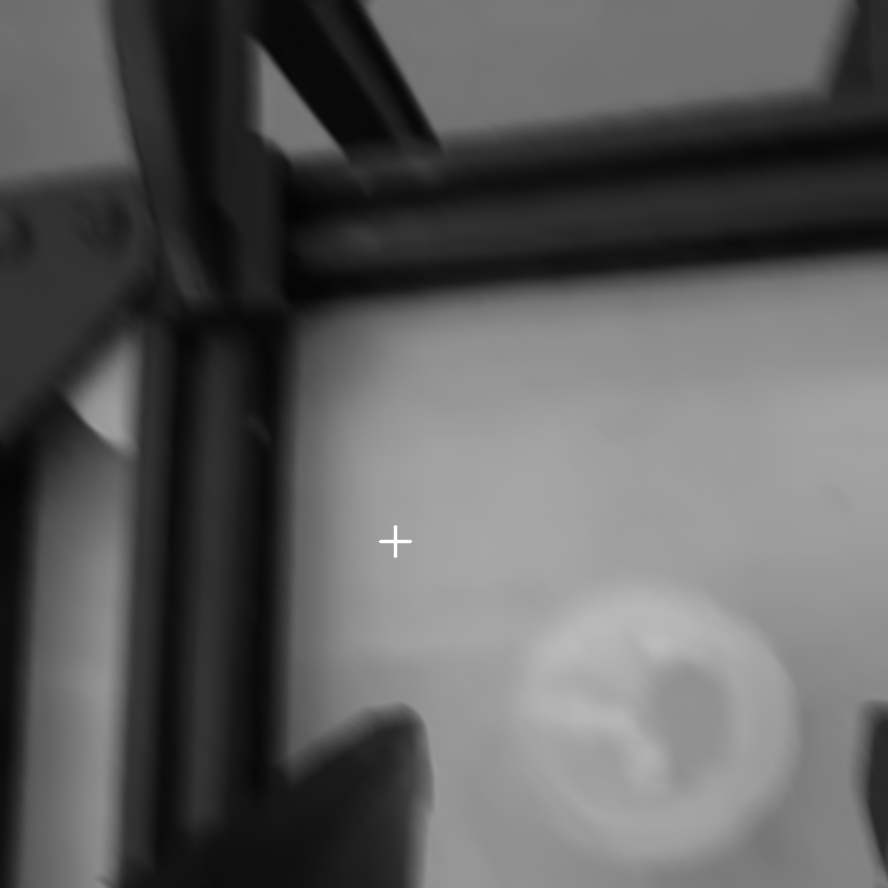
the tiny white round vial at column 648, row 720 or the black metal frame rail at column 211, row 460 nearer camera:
tiny white round vial
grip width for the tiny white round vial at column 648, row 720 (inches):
1.3
